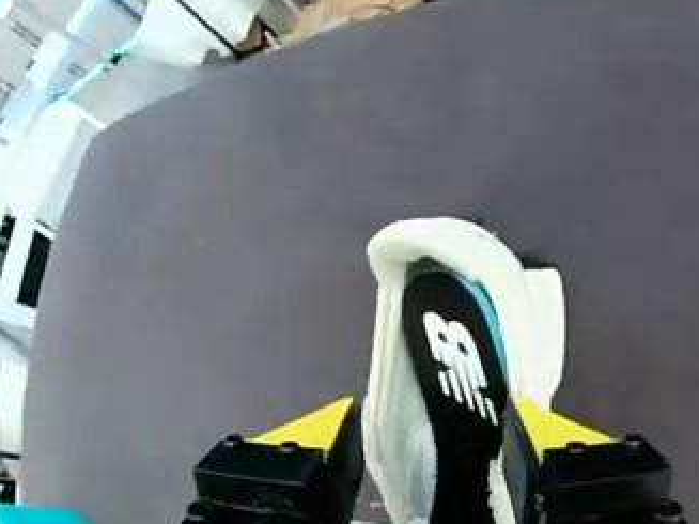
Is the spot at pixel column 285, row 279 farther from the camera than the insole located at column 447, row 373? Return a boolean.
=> True
